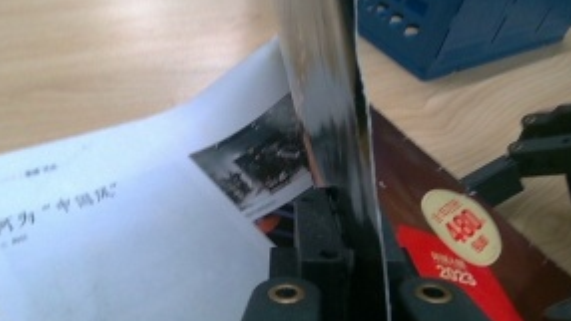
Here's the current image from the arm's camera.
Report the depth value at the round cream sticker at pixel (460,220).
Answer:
Maybe 211 mm.
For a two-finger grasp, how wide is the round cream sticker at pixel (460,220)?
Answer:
Just about 45 mm.
